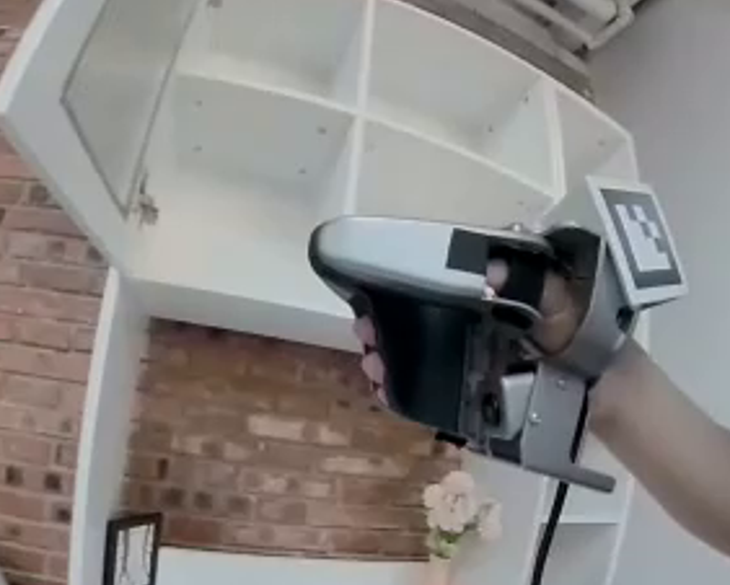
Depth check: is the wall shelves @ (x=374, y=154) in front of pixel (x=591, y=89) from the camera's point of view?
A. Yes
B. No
A
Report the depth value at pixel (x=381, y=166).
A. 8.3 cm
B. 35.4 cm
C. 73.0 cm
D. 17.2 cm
C
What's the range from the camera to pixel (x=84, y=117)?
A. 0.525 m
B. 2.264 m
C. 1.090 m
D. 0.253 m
D
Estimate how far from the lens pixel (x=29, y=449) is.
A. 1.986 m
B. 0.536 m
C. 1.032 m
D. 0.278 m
B
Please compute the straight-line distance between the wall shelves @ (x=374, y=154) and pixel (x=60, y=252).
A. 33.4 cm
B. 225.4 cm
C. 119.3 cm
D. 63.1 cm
D
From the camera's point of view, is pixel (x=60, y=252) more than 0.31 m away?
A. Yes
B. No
A
